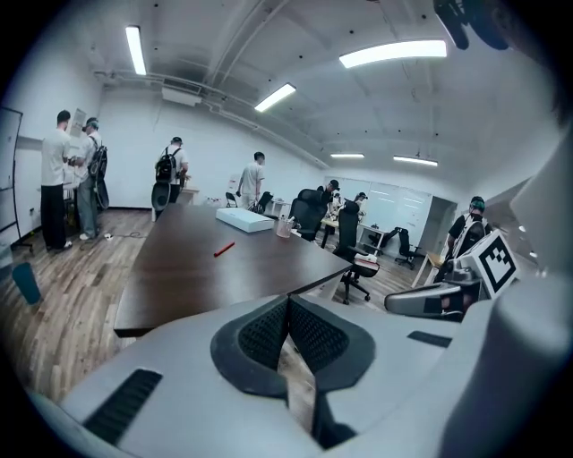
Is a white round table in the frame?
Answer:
no
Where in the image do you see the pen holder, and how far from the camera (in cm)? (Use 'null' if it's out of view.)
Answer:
(x=282, y=226), 80 cm
